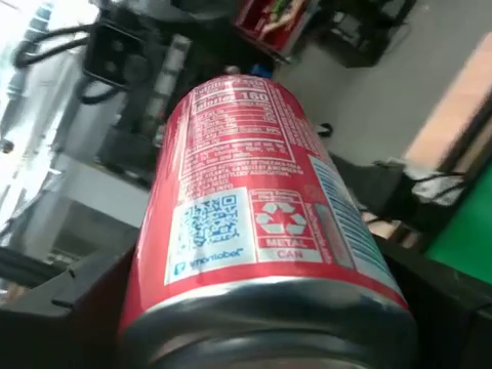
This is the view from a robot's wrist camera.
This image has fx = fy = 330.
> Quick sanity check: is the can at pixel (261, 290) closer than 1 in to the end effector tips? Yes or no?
no
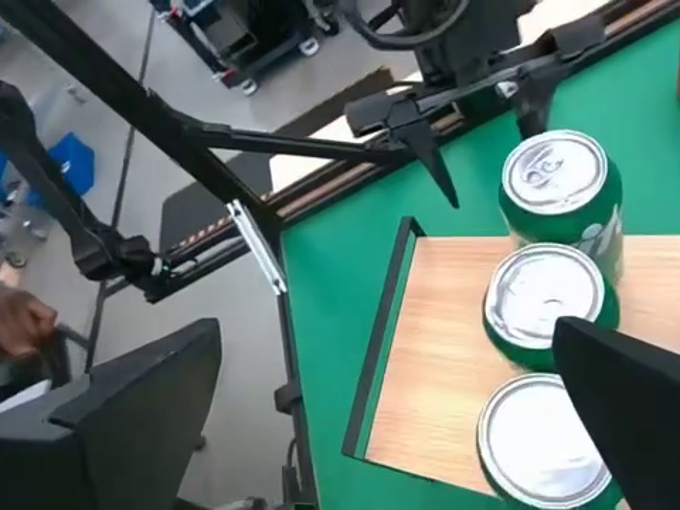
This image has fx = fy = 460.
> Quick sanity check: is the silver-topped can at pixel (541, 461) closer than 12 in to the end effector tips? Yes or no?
yes
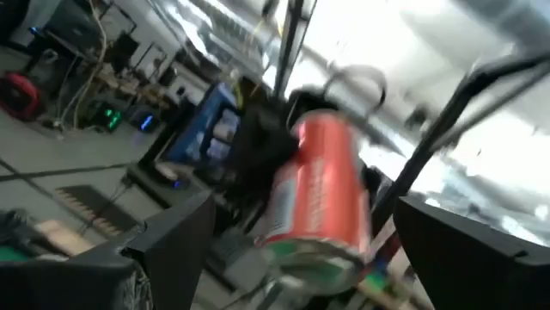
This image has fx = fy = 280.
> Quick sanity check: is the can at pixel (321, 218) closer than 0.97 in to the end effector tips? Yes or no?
no
